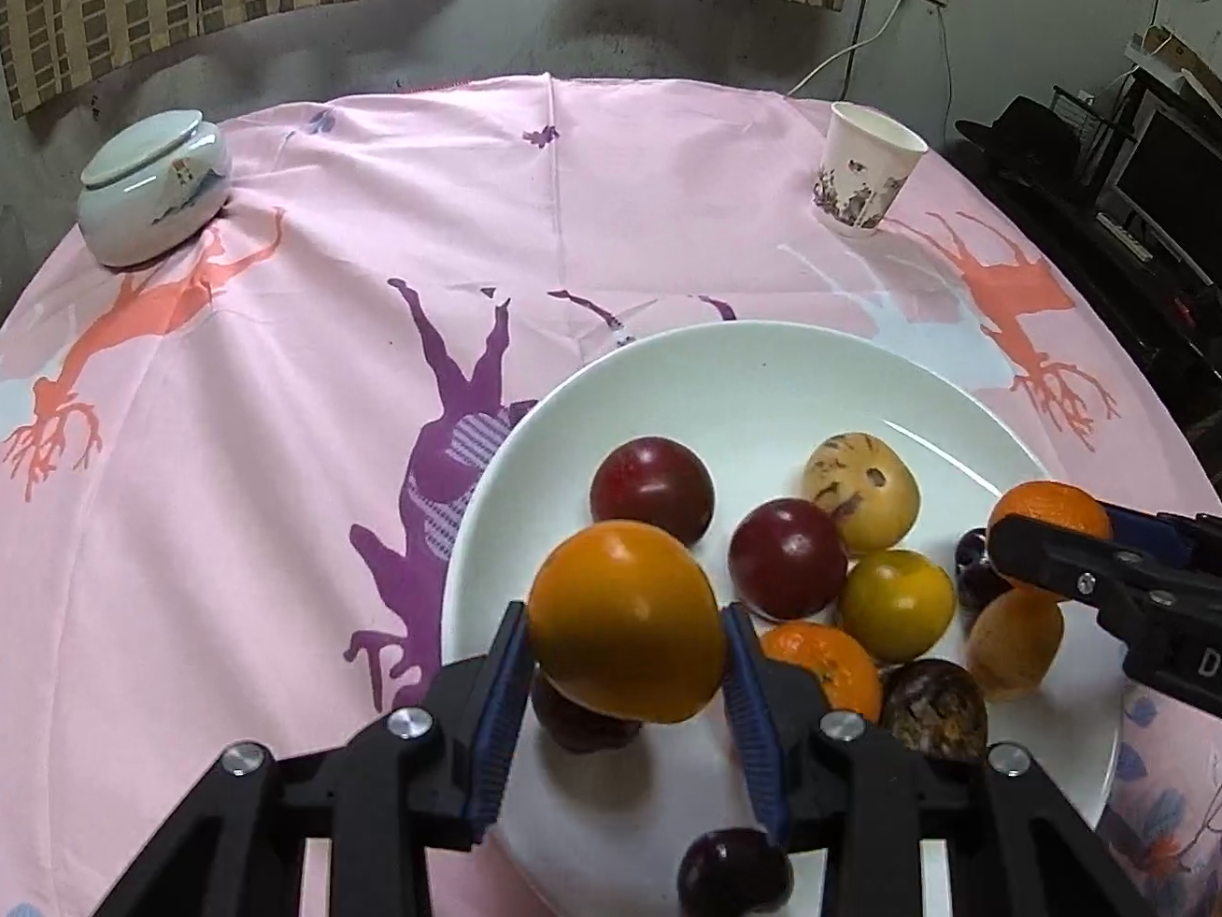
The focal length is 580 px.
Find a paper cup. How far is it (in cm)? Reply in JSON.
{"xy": [870, 167], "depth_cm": 31.2}
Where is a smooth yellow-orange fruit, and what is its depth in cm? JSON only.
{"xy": [630, 619], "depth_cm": 9.9}
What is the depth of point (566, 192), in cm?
34.7
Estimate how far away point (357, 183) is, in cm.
33.7
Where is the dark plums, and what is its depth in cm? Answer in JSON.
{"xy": [650, 488], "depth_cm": 17.4}
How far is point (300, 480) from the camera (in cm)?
19.8
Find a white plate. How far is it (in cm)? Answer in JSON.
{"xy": [718, 380], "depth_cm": 23.0}
